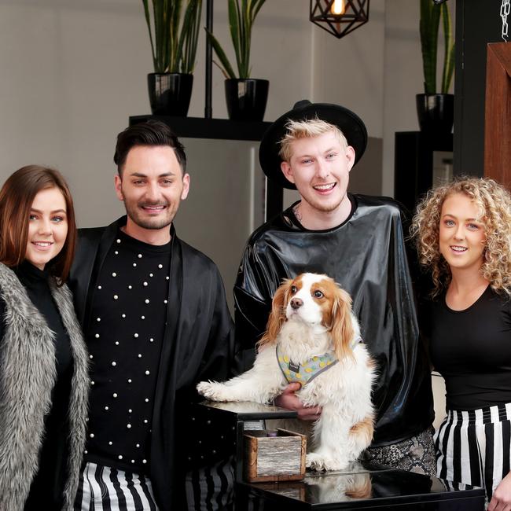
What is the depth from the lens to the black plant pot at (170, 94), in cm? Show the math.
Opposite edges: (148, 93), (191, 93)
Real size parallel to the image plane ≈ 26.4 cm
Size in the image = 191 − 148 = 43 px
Focal length ≈ 940 px
Distance from the camera = focal length × real size / size in the image = 940 × 26.4 / 43 = 577.1 cm
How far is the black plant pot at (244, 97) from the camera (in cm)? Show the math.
Opposite edges: (225, 97), (267, 97)
Real size parallel to the image plane ≈ 27.0 cm
Size in the image = 267 − 225 = 42 px
Distance from the camera = focal length × real size / size in the image = 940 × 27.0 / 42 = 604.3 cm
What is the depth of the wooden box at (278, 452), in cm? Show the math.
Opposite edges: (243, 455), (306, 455)
Real size parallel to the image plane ≈ 18.3 cm
Size in the image = 306 − 243 = 63 px
Distance from the camera = focal length × real size / size in the image = 940 × 18.3 / 63 = 273.0 cm
